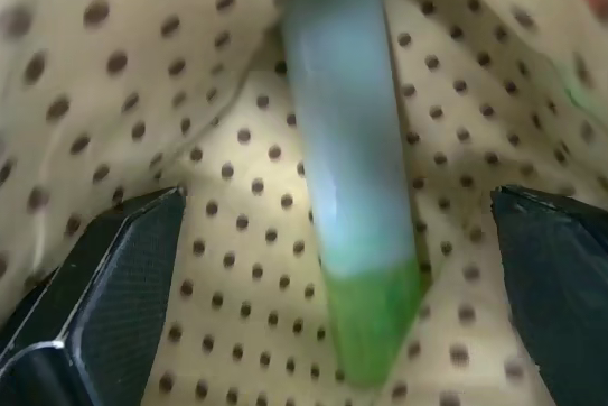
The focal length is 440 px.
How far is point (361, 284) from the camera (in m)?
0.115
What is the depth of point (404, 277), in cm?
11.6
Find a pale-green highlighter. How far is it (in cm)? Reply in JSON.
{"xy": [352, 183], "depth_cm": 11.1}
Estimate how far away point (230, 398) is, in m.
0.119
